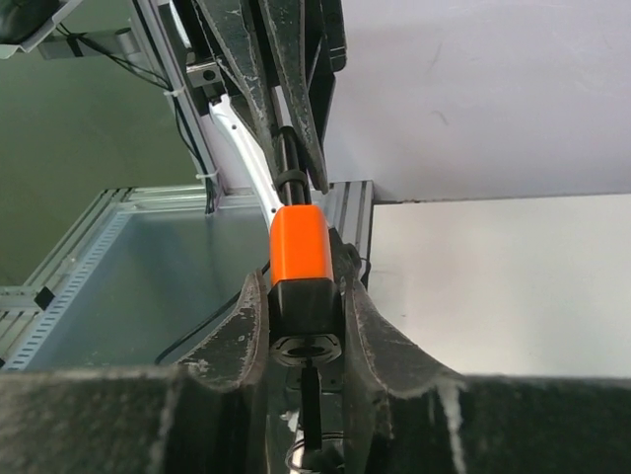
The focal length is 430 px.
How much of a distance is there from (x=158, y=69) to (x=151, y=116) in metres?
0.492

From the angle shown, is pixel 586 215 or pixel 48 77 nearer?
pixel 586 215

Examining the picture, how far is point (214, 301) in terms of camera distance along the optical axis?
621 mm

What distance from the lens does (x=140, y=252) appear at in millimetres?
742

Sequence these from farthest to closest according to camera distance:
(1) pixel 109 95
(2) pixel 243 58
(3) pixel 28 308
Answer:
(1) pixel 109 95
(3) pixel 28 308
(2) pixel 243 58

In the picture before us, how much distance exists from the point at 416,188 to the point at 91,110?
0.896 m

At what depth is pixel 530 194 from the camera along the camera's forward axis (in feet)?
2.425

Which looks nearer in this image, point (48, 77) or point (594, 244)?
point (594, 244)

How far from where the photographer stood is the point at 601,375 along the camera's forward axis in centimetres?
44.6

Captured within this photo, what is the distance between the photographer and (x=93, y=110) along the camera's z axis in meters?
1.133

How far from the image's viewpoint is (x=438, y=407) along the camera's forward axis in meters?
0.032

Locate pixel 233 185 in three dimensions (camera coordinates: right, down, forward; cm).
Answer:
(-15.8, -9.9, 82.0)

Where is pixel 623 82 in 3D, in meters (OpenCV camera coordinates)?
(0.437, -0.219, 0.595)

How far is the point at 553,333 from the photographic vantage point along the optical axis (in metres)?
0.491

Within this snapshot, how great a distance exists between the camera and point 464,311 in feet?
1.759

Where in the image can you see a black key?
(312,405)

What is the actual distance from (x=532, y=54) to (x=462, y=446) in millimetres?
689

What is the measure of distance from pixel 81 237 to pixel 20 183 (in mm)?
776
